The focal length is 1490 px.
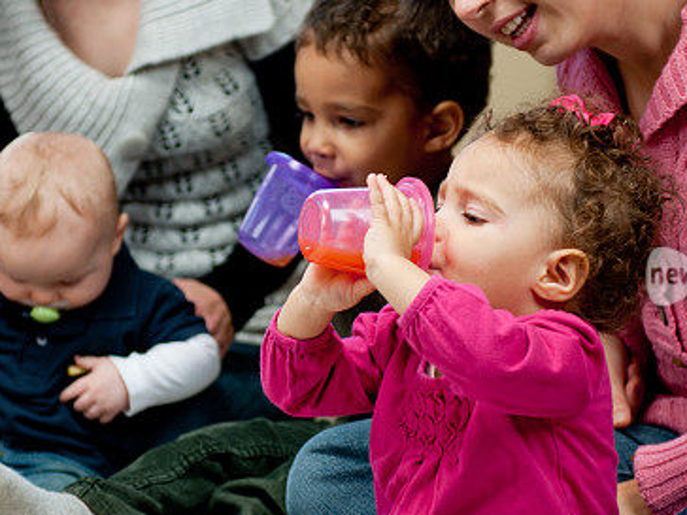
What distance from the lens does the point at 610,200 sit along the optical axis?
1269 millimetres

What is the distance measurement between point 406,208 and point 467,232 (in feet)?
0.25

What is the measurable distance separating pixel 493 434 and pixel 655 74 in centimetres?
50

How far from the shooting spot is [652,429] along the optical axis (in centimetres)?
155

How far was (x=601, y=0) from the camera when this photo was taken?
144cm

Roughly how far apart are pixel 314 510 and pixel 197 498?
18 cm

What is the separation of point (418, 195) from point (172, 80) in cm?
87

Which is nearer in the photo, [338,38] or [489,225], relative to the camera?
[489,225]

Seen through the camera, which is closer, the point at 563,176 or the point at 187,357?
the point at 563,176

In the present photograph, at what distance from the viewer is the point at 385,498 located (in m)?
1.31

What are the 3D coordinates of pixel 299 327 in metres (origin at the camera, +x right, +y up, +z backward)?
(-0.04, -0.06, -1.25)

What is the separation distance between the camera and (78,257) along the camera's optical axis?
1799 millimetres

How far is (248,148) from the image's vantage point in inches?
83.7

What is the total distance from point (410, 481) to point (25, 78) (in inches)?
40.7

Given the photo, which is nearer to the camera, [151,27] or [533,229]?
[533,229]

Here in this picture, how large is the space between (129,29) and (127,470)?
73 centimetres

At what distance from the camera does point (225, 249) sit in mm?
2122

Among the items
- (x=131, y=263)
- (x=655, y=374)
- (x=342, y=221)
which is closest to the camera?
(x=342, y=221)

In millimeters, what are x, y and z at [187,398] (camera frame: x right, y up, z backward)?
(-197, -179, -1880)

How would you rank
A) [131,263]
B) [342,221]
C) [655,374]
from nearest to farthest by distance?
[342,221] < [655,374] < [131,263]

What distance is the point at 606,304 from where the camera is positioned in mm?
1308

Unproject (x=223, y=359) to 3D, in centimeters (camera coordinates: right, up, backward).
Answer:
(-16, -14, -203)

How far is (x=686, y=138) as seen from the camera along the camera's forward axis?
1.44 metres
